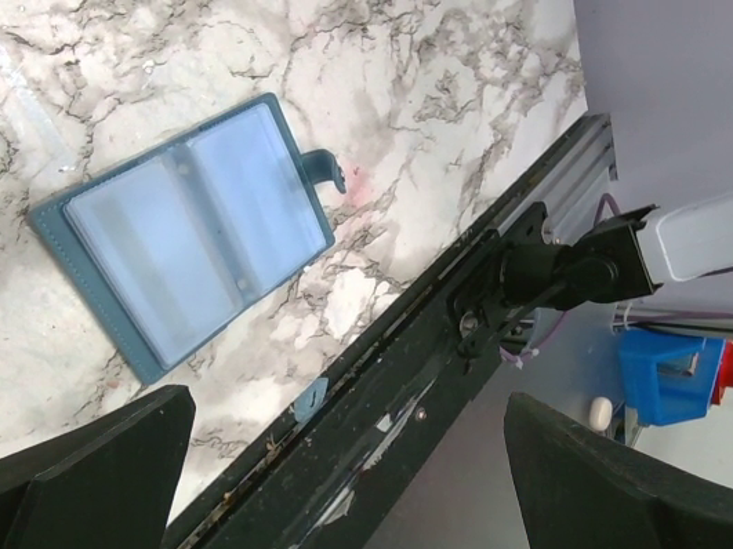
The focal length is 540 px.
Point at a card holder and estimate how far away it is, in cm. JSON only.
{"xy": [182, 235], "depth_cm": 28.6}
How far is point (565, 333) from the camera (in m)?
0.69
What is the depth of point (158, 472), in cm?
12.6
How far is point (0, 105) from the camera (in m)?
0.23
